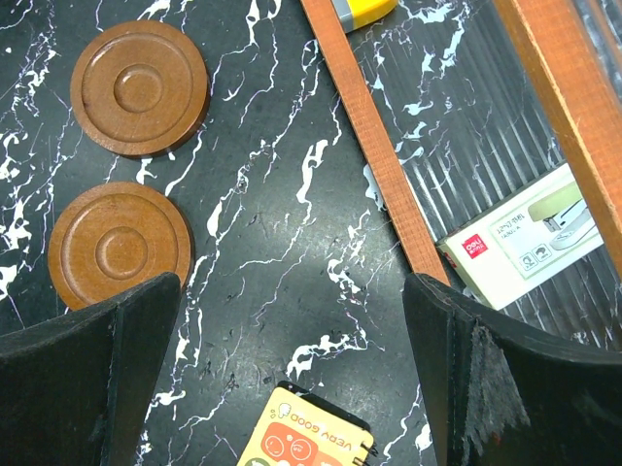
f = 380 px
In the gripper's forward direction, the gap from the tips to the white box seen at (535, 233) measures 3 in.
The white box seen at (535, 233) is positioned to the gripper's right.
